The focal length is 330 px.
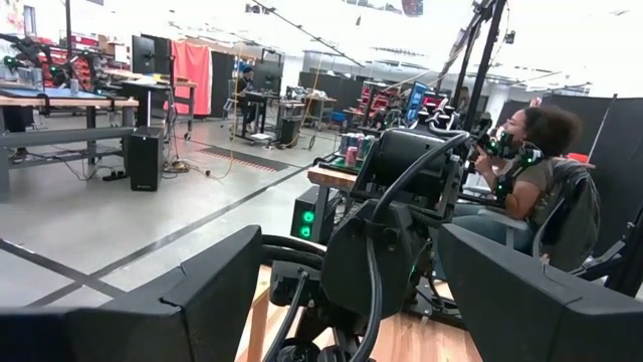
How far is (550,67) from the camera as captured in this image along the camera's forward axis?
454.5 centimetres

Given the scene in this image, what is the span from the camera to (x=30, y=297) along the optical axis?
170.9 centimetres

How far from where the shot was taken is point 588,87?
4426mm

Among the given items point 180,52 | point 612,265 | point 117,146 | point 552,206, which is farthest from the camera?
point 180,52

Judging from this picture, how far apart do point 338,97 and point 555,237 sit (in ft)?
14.67

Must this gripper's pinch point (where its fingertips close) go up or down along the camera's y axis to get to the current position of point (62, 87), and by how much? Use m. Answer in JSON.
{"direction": "up", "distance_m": 0.967}

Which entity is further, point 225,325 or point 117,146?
point 117,146

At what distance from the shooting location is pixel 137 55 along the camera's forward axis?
398.8cm

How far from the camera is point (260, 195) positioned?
146.59 inches

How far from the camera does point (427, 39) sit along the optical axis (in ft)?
16.43

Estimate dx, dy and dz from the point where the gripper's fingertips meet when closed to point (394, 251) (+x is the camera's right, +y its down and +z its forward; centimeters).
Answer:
(3.6, 2.5, 10.2)

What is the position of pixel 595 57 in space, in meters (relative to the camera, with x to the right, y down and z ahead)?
(3.600, -1.665, 4.265)

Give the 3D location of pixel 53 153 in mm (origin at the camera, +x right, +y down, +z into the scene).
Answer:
(-2684, -301, 3203)

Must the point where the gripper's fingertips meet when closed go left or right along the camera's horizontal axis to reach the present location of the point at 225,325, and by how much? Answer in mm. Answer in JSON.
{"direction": "left", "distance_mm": 33}

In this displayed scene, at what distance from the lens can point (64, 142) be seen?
2.99 metres

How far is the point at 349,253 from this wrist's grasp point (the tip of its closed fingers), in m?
0.12

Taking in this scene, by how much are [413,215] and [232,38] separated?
19.885 ft

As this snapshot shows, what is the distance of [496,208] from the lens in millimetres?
1681

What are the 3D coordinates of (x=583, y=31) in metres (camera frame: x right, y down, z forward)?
(3.409, -1.992, 4.227)

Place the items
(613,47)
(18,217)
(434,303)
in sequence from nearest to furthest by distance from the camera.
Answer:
1. (434,303)
2. (18,217)
3. (613,47)

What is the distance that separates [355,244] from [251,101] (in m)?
5.77

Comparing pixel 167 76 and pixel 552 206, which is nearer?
pixel 552 206

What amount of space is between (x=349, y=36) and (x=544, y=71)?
2.92 metres

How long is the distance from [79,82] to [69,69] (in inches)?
5.64

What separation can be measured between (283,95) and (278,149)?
3.120ft

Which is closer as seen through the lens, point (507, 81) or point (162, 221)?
point (162, 221)

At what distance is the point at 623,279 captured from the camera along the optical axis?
576 mm
